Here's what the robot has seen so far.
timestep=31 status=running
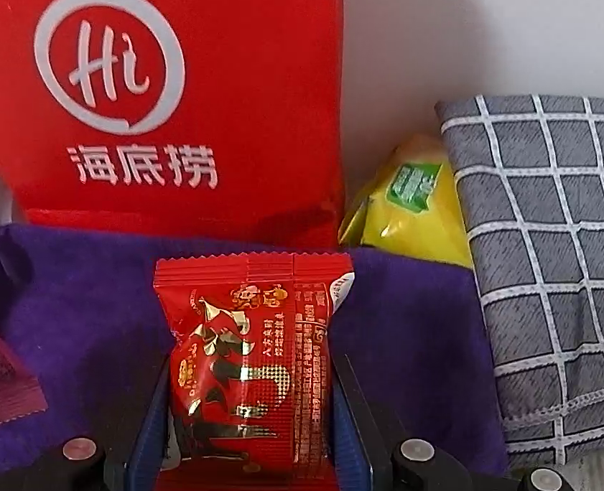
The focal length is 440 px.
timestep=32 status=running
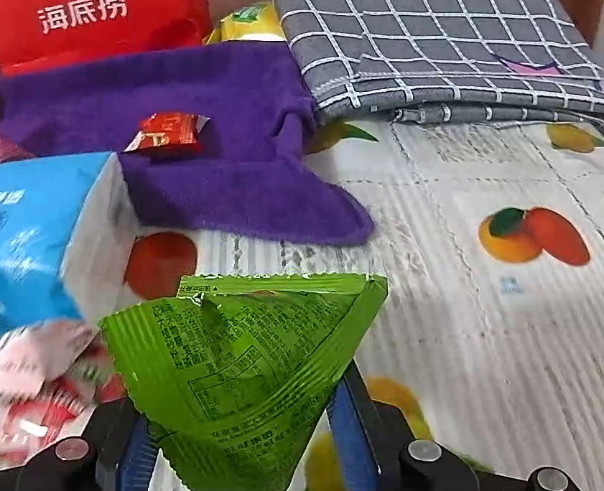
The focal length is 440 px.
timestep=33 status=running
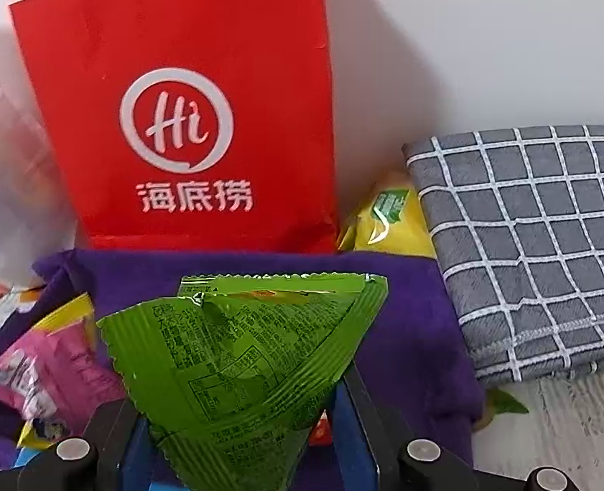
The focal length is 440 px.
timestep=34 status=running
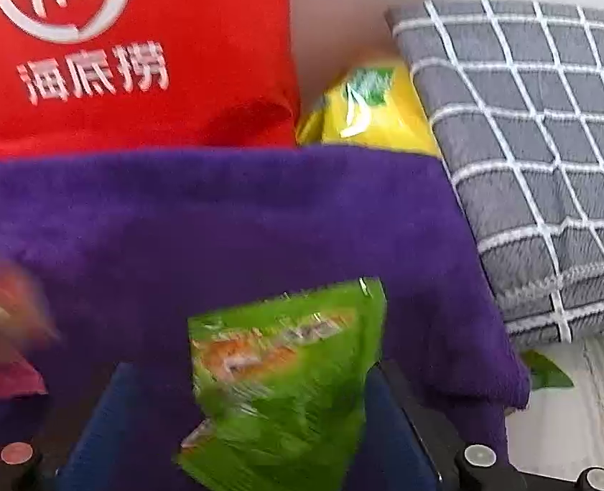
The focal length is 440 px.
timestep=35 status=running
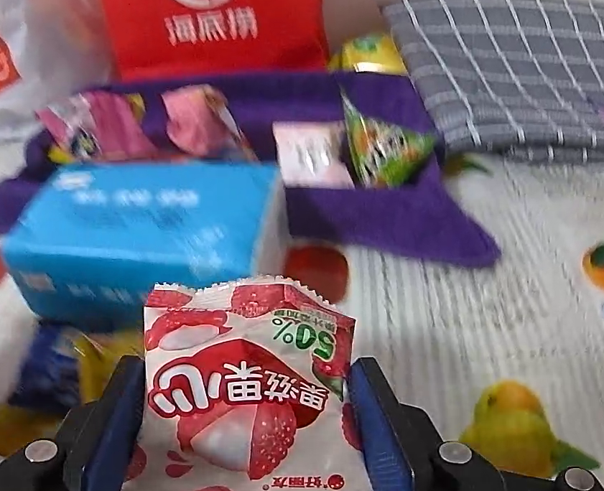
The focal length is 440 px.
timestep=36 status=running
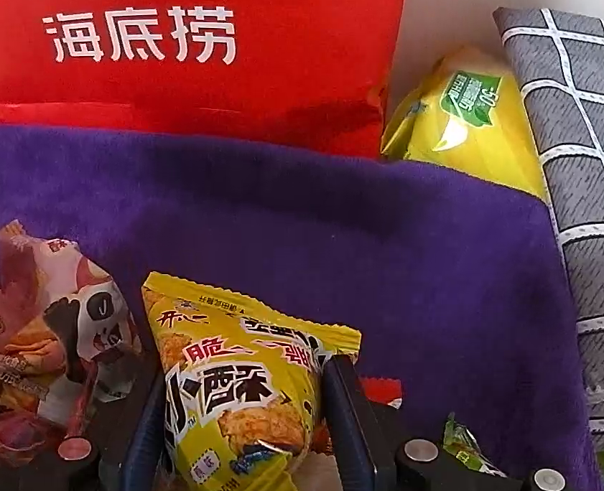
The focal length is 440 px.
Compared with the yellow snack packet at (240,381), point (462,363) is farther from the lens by 0.08 m.
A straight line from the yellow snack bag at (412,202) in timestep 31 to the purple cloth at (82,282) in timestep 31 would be 0.23 m long.
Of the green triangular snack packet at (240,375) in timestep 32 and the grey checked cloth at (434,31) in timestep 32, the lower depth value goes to the green triangular snack packet.
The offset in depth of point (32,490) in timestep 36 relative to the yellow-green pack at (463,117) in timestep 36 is -0.15 m.
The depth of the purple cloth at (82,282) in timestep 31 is 0.28 m.
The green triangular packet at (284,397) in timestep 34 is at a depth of 0.12 m.
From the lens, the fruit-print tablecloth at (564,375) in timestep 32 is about 0.18 m away.
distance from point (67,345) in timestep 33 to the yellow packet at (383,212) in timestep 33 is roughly 0.27 m
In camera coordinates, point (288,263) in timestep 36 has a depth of 0.20 m.
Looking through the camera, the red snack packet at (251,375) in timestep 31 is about 0.10 m away.
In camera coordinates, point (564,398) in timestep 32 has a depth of 0.17 m.
